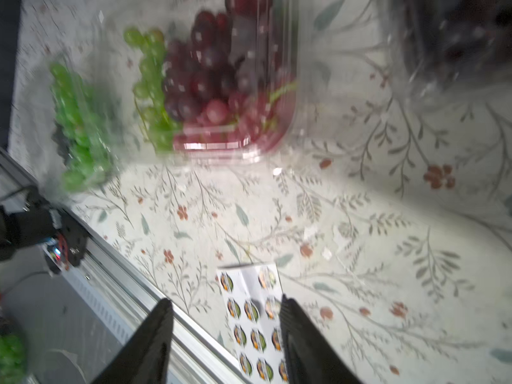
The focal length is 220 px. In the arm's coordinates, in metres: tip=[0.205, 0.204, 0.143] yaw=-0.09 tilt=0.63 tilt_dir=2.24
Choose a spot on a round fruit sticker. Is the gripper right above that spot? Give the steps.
Round fruit sticker: pixel (257, 339)
Where the gripper would land: (292, 241)
Offset right in the picture ≈ -0.037 m
Offset up in the picture ≈ -0.106 m
Picture right, in the arm's axes = (cos(yaw), sin(yaw)) = (cos(-0.09), sin(-0.09)) = (0.996, -0.090)
Picture up, in the arm's axes = (-sin(yaw), cos(yaw)) = (0.090, 0.996)
Move = offset right × picture right + offset up × picture up = -0.037 × (0.996, -0.090) + (-0.106) × (0.090, 0.996) = (-0.046, -0.102) m
Goal = tip + move = (0.205, 0.204) + (-0.046, -0.102) = (0.159, 0.102) m
Distance to move = √((-0.046)² + (-0.102)²) = 0.112 m
Lined up (within 0.02 m)? 0.112 ≥ 0.02, so no
